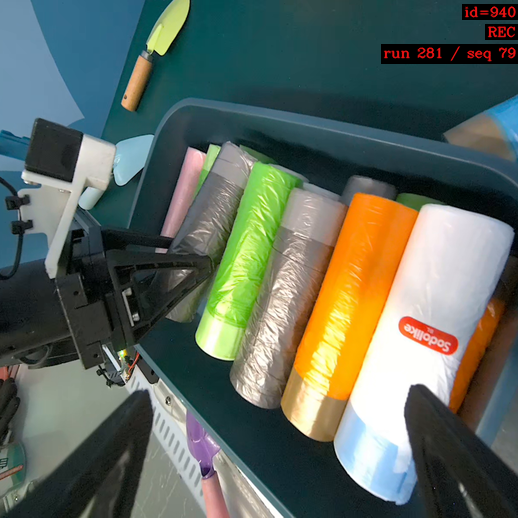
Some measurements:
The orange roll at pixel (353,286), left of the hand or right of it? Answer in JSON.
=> {"estimate": "right"}
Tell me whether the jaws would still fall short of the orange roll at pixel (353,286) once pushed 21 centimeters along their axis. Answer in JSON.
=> {"estimate": false}
